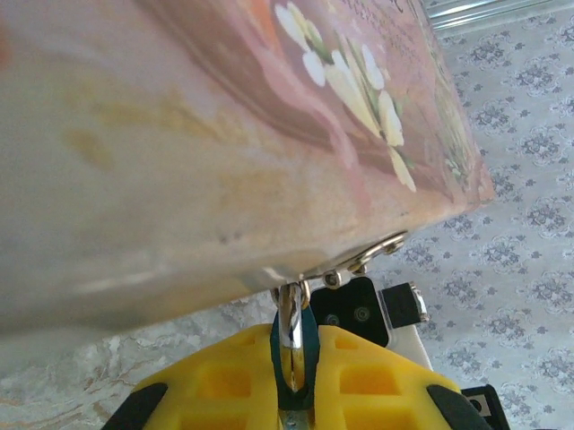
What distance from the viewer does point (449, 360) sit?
7.063 feet

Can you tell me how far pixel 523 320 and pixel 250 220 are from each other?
249.8 cm

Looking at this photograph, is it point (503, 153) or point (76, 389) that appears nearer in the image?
point (76, 389)

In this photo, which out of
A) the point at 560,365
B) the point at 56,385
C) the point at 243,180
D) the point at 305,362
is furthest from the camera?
the point at 560,365

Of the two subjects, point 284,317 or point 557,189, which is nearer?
point 284,317

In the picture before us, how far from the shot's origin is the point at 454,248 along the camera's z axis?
7.020ft

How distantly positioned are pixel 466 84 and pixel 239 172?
8.312 ft

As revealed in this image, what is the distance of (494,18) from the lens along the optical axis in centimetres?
210.6

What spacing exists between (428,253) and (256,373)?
7.552 ft

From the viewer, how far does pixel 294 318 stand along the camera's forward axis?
66 mm

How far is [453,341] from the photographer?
2154mm

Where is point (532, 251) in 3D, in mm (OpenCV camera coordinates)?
(1438, 210, 2025)

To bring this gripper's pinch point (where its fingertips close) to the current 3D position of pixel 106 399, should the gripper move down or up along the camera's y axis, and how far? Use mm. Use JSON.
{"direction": "down", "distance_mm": 56}

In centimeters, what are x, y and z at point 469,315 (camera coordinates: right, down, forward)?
(111.7, 61.0, 211.5)

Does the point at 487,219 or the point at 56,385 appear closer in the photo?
the point at 56,385

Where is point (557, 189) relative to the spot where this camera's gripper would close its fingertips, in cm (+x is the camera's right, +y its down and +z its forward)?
(156.5, -18.2, 190.9)

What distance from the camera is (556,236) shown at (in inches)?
78.59

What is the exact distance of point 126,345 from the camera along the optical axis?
7.24 inches

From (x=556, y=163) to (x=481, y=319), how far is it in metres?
1.007

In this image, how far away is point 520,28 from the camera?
81.70 inches

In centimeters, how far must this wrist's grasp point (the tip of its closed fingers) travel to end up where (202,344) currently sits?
16.5

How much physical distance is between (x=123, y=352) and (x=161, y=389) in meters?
0.140

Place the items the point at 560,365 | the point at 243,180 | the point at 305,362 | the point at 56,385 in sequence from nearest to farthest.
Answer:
the point at 243,180 < the point at 305,362 < the point at 56,385 < the point at 560,365

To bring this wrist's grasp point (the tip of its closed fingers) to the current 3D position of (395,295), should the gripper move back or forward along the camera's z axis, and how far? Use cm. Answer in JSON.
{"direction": "forward", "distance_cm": 9.9}

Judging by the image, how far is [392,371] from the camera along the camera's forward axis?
0.070 meters

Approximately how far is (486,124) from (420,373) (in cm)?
245.5

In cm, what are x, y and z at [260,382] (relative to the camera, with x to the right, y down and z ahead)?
(-0.5, 3.1, 6.4)
